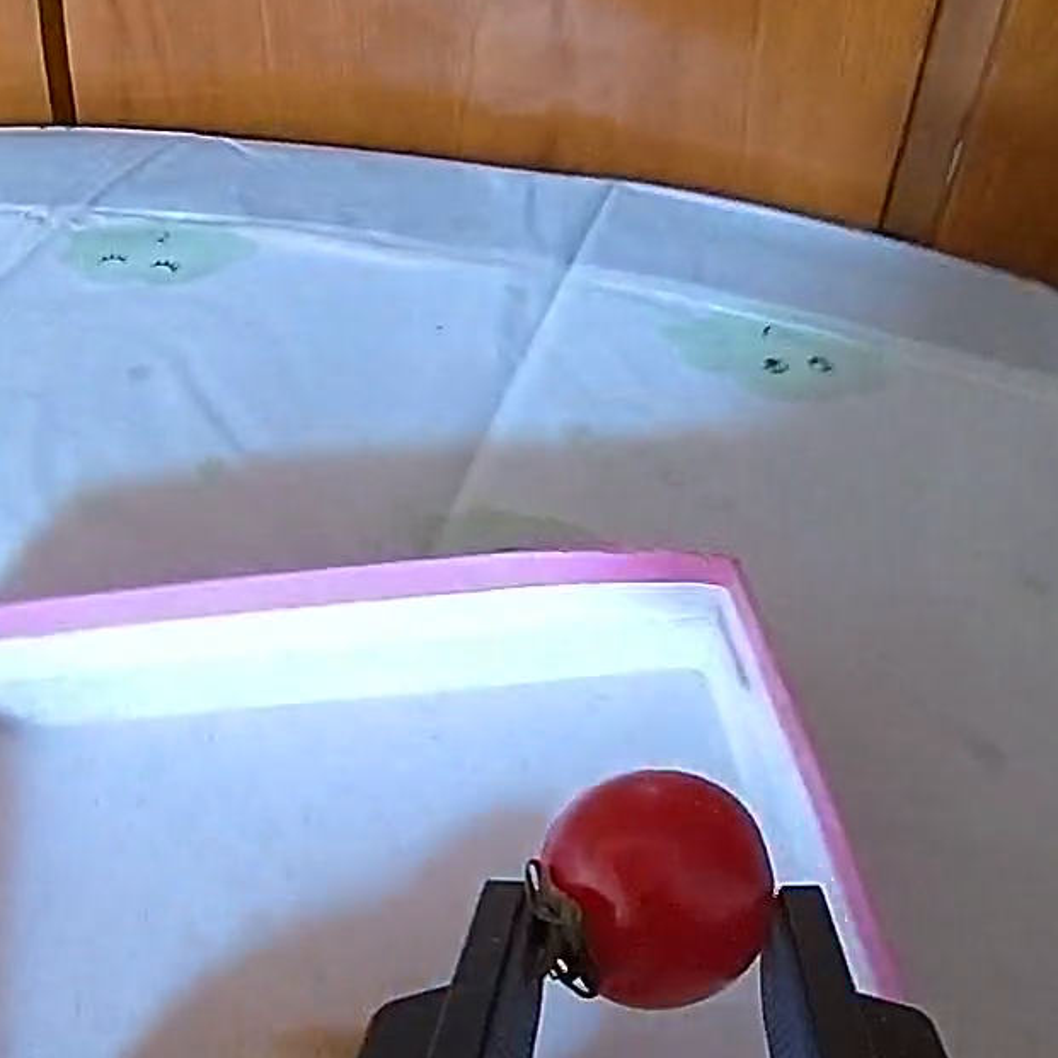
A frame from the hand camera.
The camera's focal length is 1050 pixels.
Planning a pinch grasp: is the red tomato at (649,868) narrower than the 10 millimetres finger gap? no
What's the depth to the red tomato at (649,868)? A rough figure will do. 111 millimetres
